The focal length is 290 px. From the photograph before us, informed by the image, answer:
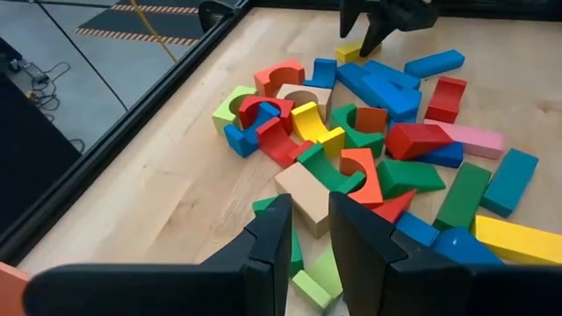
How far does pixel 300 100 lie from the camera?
34.4cm

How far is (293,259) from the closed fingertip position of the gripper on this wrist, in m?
0.11

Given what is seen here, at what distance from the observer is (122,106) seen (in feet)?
6.08

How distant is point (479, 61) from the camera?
392mm

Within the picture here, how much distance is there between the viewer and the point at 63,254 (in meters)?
0.26

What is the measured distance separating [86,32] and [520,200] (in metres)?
3.47

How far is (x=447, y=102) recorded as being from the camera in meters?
0.32

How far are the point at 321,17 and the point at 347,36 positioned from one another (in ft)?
0.28

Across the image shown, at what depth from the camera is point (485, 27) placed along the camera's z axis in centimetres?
44.7

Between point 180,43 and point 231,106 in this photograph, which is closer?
point 231,106

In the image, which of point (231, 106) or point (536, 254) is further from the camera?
point (231, 106)

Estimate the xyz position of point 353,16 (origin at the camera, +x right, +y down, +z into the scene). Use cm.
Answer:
(10.4, -21.5, 42.0)

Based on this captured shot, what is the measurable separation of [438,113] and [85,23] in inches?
141.99

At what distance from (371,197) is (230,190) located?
0.14 m

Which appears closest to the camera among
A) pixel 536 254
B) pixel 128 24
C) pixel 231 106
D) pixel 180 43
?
pixel 536 254

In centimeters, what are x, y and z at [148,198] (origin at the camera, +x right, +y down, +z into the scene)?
(-14.0, 3.9, 29.5)

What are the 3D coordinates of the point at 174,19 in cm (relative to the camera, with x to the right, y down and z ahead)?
(-103.7, -134.4, 268.7)

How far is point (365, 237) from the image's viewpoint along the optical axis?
70 millimetres

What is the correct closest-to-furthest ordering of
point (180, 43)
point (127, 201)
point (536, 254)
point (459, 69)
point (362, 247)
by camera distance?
1. point (362, 247)
2. point (536, 254)
3. point (127, 201)
4. point (459, 69)
5. point (180, 43)

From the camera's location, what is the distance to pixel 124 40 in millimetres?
2489

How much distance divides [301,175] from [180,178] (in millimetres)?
137

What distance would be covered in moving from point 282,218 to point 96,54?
2.94 metres

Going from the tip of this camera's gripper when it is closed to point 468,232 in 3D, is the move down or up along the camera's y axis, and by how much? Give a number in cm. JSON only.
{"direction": "down", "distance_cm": 3.6}

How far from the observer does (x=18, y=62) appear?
7.706 ft

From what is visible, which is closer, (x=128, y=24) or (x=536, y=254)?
(x=536, y=254)

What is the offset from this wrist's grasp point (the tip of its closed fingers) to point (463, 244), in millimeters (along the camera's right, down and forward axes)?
(125, 44, 102)

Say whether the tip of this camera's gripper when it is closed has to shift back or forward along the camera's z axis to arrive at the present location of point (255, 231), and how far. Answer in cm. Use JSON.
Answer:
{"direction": "back", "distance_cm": 3.5}
